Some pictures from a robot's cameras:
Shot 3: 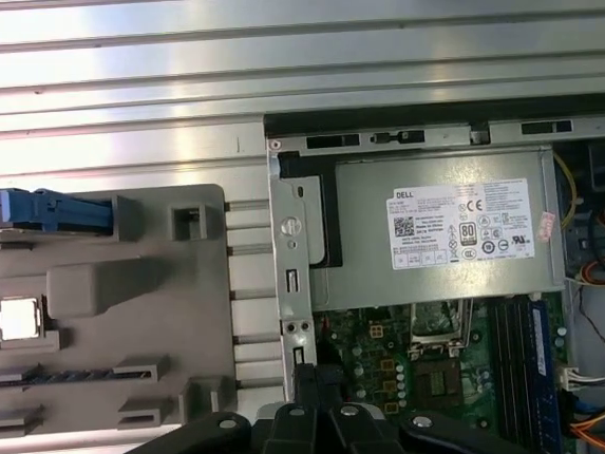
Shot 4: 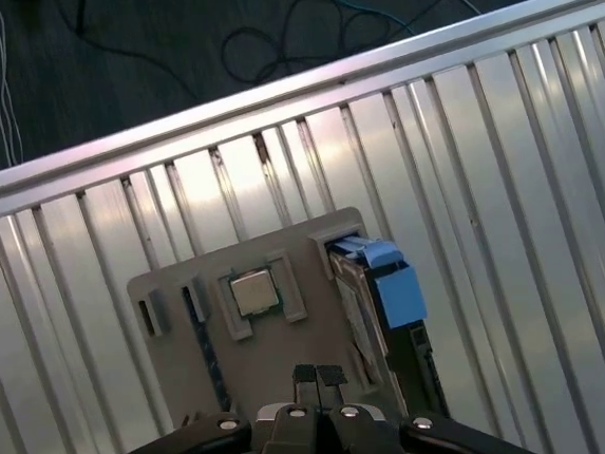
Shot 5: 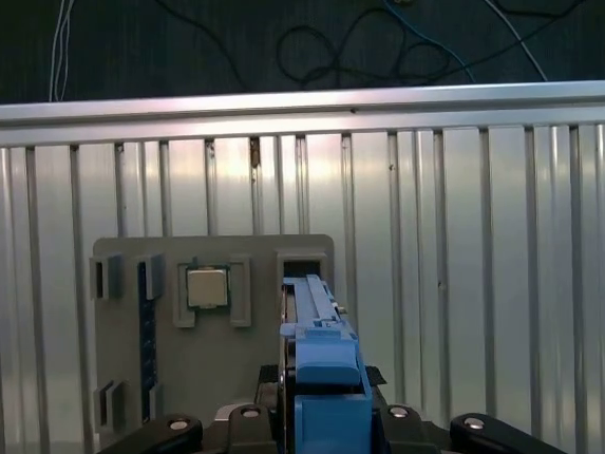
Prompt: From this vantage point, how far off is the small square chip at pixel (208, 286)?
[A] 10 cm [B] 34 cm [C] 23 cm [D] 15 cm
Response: [B]

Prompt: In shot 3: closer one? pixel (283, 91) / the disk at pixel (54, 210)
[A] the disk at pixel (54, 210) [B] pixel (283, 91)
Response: [A]

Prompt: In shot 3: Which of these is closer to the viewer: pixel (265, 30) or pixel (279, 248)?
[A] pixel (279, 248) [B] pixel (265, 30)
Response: [A]

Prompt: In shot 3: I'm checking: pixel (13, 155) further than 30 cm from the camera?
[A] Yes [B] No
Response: [A]

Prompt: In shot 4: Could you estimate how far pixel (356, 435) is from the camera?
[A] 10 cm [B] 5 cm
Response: [A]

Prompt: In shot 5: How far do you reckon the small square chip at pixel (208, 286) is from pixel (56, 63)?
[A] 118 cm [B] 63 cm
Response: [A]

